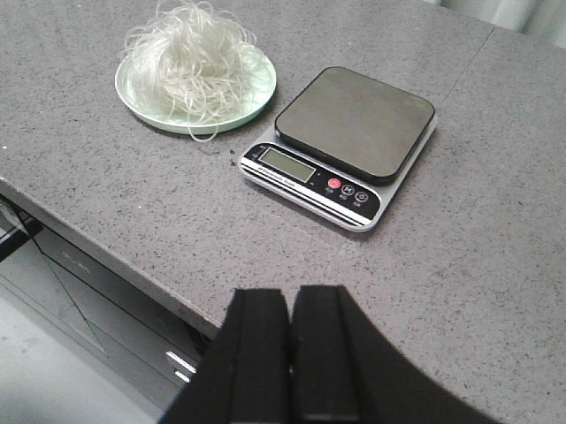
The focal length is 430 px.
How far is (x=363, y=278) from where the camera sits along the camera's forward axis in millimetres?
374

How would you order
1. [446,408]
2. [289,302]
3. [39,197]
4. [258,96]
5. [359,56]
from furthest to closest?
[359,56] → [258,96] → [39,197] → [289,302] → [446,408]

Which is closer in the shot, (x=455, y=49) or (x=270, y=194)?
(x=270, y=194)

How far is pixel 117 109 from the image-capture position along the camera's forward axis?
0.49 metres

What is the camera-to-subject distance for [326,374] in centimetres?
8.0

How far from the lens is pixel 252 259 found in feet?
1.24

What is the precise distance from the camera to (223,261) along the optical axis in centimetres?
37.4

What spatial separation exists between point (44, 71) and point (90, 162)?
0.573 ft

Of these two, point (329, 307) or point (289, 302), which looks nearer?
point (329, 307)

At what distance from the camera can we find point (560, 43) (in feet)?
2.19

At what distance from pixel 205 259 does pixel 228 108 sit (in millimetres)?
178

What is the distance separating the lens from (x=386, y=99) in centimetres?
48.0

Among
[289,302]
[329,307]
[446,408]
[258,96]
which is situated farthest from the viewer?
[258,96]

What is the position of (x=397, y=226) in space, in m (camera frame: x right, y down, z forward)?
(0.111, 0.023, 0.413)

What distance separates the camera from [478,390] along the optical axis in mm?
322

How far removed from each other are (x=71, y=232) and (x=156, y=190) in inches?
3.29

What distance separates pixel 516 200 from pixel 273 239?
0.26 m

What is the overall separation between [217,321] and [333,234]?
5.20 inches

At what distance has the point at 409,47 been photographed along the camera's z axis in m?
0.63

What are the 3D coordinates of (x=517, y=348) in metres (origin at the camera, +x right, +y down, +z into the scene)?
(0.187, 0.116, 0.346)

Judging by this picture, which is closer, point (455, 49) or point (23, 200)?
point (23, 200)

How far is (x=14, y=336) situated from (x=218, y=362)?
1.33 metres

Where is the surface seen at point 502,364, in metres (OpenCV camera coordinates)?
(0.170, 0.125, 0.337)
